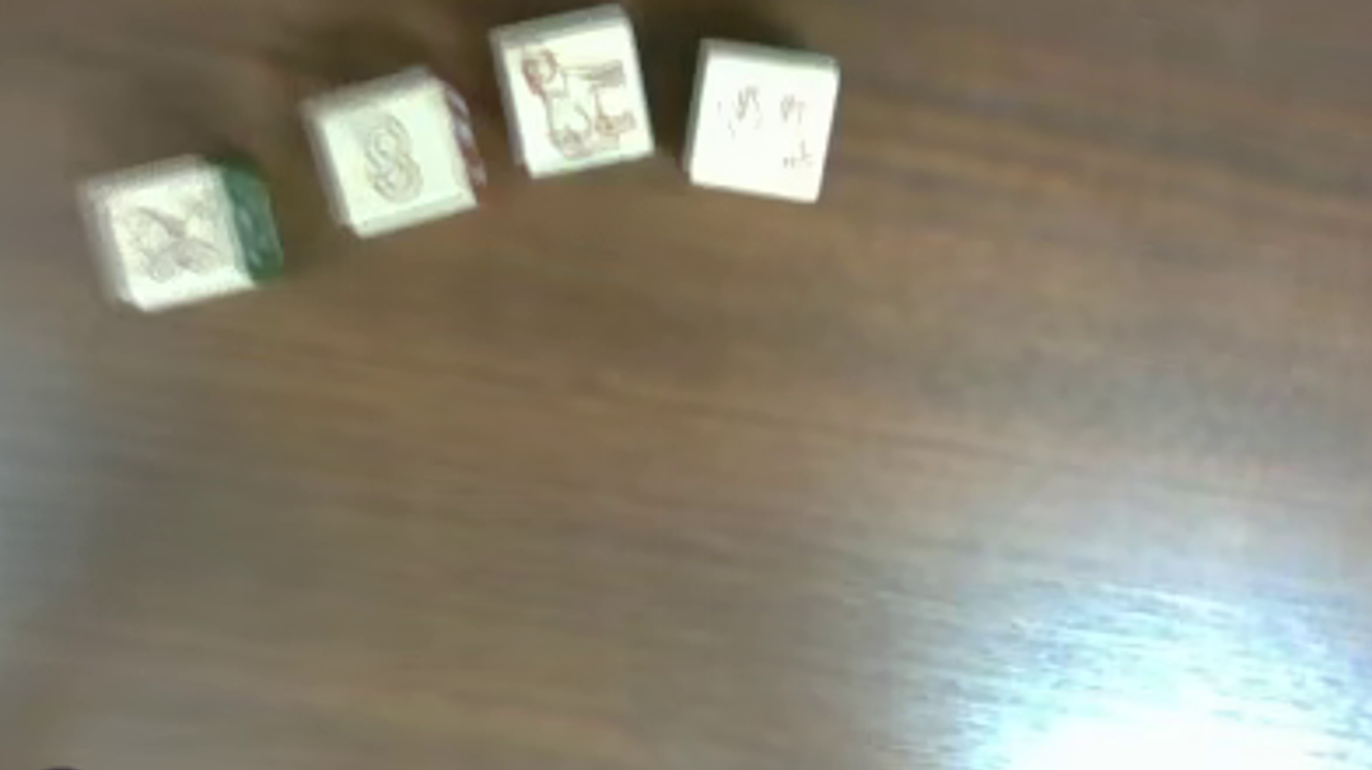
Question: For the block @ x=568, y=68, is its width over 7.3 centimeters?
Answer: No

Question: What's the distance from my viewpoint to the block @ x=568, y=68? Report lengths in cm.
Answer: 26.0 centimeters

